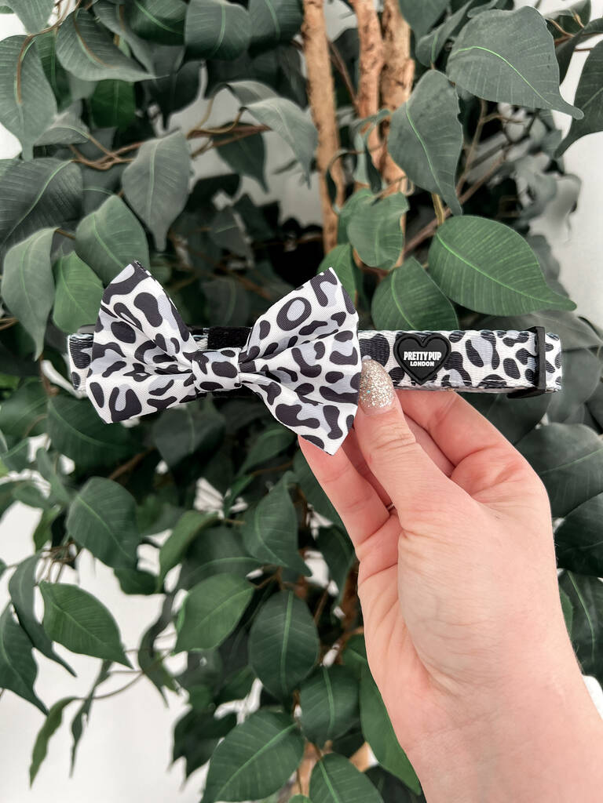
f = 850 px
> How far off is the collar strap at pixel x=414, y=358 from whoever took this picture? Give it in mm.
Approximately 310mm.
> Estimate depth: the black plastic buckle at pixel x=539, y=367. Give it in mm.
Approximately 310mm.
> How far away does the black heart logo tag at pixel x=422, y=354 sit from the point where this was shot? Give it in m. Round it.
Approximately 0.31m.
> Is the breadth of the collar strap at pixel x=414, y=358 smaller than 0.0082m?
No.
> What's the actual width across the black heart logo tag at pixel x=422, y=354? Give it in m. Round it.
Approximately 0.02m.
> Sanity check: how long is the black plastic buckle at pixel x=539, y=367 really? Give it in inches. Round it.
Approximately 1in.
